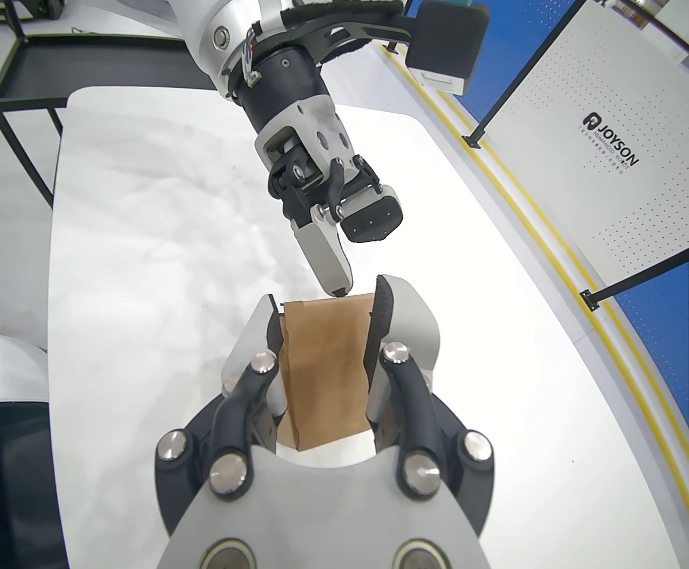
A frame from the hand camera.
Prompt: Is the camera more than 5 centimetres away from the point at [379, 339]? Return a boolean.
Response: True

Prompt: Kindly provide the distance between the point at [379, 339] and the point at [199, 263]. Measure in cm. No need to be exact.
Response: 22 centimetres or so.

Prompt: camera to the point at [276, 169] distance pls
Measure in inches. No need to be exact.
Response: The point at [276, 169] sits about 6 inches away.

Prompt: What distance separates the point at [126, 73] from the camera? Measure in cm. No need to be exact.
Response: 64 centimetres.

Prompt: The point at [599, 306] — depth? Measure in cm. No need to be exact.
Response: Depth: 154 centimetres.

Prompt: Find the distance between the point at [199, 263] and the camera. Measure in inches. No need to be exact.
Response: About 10 inches.

